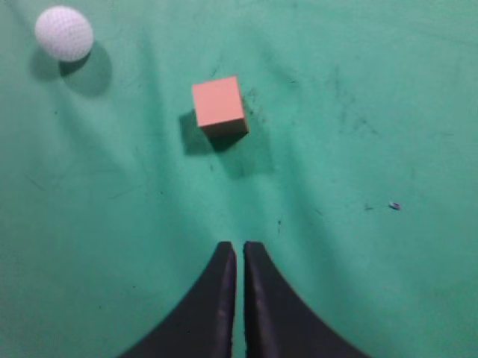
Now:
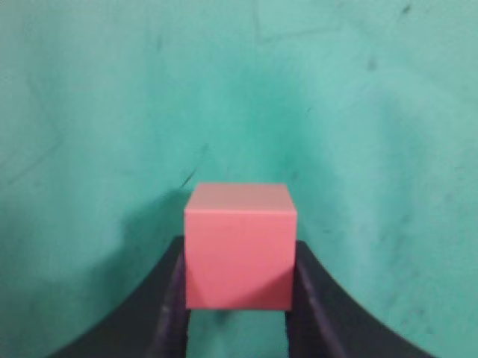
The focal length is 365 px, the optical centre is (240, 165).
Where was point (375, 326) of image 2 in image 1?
on the gripper
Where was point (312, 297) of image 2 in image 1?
on the gripper
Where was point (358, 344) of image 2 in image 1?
on the gripper
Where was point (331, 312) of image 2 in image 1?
on the gripper
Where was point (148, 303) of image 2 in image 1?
on the gripper
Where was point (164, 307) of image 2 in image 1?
on the gripper
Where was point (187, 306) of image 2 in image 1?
on the gripper
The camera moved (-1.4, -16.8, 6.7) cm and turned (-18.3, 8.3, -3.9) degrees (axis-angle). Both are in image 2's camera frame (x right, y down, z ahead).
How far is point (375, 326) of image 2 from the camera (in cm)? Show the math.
In image 1: it moves with the camera, so can't triangulate
Estimated depth ~ 7.3 cm
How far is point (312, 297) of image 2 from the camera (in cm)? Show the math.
In image 1: it moves with the camera, so can't triangulate
Estimated depth ~ 8.3 cm
